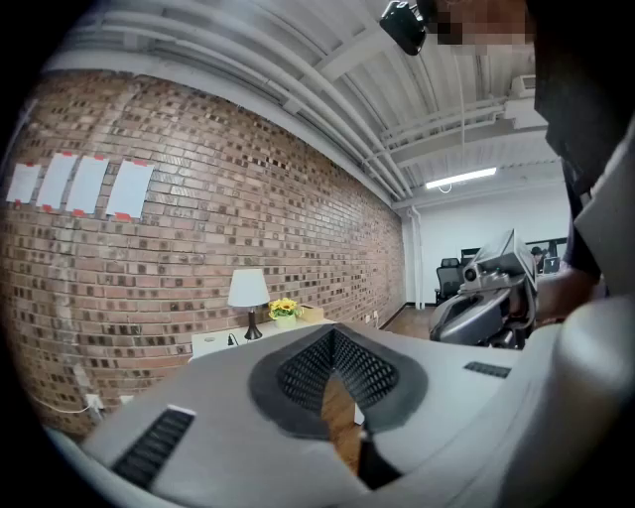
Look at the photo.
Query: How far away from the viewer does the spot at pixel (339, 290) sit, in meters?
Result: 1.507 meters
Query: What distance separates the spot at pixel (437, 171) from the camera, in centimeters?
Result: 243.8 centimeters
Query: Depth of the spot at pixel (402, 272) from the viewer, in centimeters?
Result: 328.9 centimeters
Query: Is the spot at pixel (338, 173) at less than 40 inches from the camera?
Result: No
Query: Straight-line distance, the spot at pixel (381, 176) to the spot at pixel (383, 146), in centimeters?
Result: 69.8 centimeters
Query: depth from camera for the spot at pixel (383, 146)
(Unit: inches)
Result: 63.3 inches
